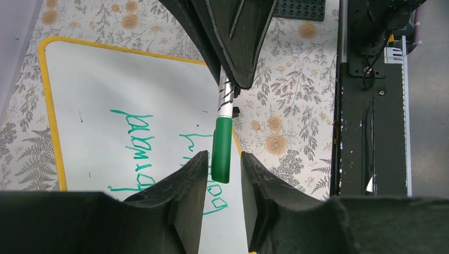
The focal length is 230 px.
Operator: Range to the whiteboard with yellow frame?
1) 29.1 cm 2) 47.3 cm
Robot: 1
